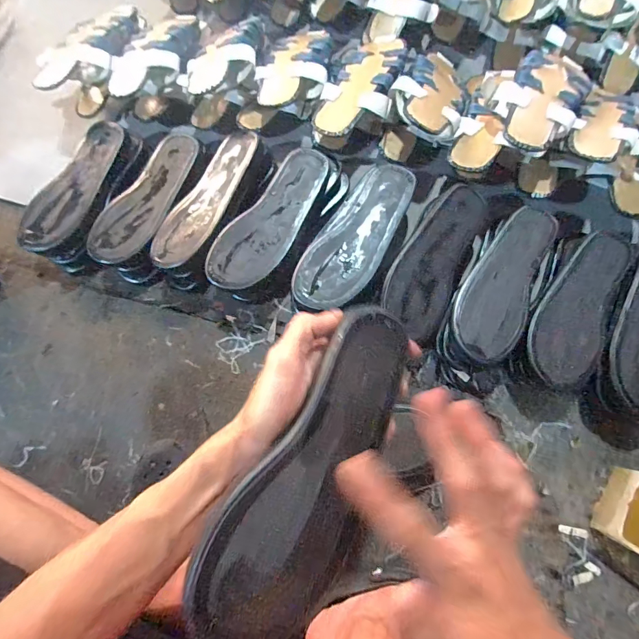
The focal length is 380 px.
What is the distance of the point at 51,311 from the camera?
0.640 meters

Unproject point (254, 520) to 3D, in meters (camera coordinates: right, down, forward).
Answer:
(-0.039, 0.121, 0.223)

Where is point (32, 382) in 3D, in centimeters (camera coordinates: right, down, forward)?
(-46.2, 10.2, 60.8)

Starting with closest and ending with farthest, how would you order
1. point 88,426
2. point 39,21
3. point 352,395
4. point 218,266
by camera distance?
point 352,395 → point 218,266 → point 88,426 → point 39,21

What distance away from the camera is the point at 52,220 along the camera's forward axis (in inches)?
23.64

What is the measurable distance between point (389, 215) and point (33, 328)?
0.607 metres

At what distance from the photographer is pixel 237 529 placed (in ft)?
0.717

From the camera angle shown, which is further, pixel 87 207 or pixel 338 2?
pixel 338 2

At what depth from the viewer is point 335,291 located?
0.508 meters

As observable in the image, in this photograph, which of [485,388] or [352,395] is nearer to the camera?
[352,395]

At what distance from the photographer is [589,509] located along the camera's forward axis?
518 mm

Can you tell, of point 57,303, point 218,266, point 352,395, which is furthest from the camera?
point 57,303

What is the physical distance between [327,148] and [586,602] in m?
0.758

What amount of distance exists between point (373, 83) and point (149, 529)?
0.629 meters

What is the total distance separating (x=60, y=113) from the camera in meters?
0.722

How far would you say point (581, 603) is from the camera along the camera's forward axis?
0.484 m

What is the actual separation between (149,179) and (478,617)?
26.16 inches

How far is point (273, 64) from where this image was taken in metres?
0.614

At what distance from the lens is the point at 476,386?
568mm

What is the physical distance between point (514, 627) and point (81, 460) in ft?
1.931

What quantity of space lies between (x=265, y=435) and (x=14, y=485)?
32.1 centimetres

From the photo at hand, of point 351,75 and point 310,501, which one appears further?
point 351,75

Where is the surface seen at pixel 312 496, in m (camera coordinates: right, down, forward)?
(-0.004, 0.115, 0.241)
